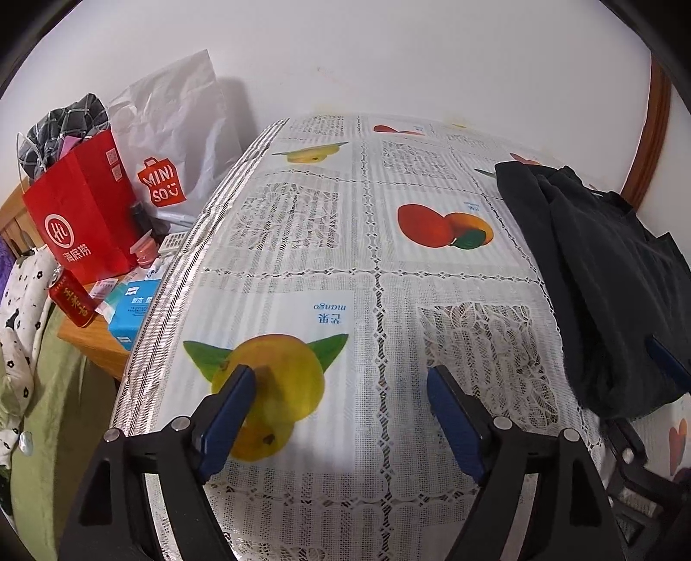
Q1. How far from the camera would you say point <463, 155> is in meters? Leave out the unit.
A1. 0.281

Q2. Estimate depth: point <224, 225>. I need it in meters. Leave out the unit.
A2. 0.176

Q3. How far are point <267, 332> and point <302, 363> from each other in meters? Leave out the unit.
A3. 0.023

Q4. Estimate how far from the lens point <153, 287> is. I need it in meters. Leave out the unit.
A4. 0.279

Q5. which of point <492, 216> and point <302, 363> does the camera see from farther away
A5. point <492, 216>

